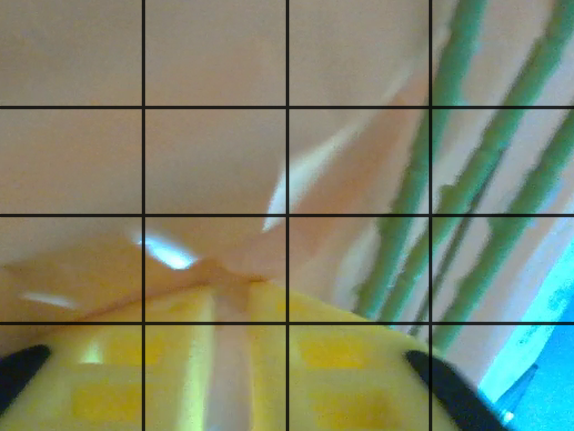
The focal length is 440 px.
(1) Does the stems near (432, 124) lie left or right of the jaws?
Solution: right
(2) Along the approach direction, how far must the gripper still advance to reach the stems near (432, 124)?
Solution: about 40 mm
